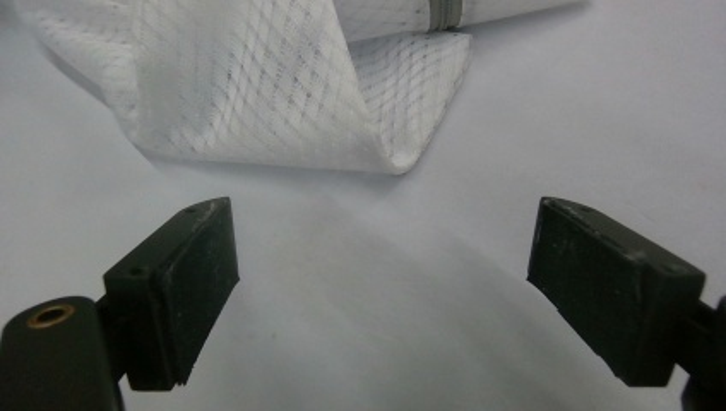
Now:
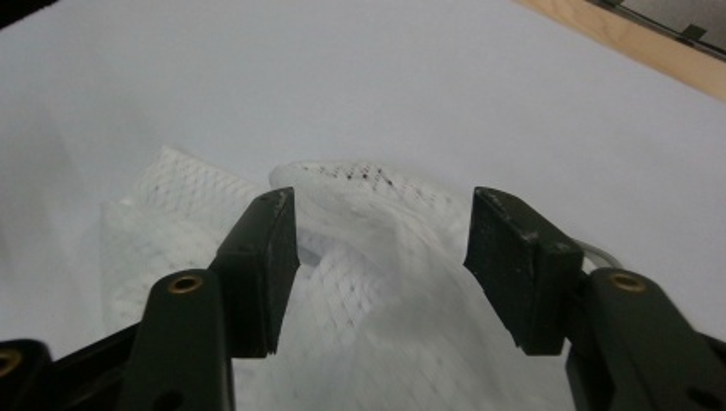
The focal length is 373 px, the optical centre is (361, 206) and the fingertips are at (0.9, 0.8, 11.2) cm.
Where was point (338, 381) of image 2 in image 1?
[204, 19]
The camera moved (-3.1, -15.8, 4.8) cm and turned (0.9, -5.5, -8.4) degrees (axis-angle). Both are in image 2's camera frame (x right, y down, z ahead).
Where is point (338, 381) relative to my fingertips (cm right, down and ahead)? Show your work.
In image 1: (204, 19)
Lens distortion: small
Corrected for the turn = (204, 19) rotated by (-0.9, 5.5, 8.4) degrees = (273, 14)
Shift in y = 14 - 381 = -367 px
Pixels from centre = 14 - 206 = -192 px
Depth = (focal length · move down - pixels from centre · move ahead) / shift = (373 · (-15.8) - (-192) · 4.8) / (-367) = (-5893.4 - (-921.6)) / (-367) = -4971.8 / (-367) = 13.5 cm
Right of the camera = (x - centre x) · depth / focal length = (338 - 361) · 13.5 / 373 = -0.8 cm
Down from the camera = (y - centre y) · depth / focal length = (381 - 206) · 13.5 / 373 = 6.3 cm
From the fingertips = (right, down, depth) - fingertips = (-0.8, 6.3, 13.5) - (0.9, 0.8, 11.2) = (-1.7, 5.5, 2.3) cm
If I closed now, would that point be between the fingertips? no
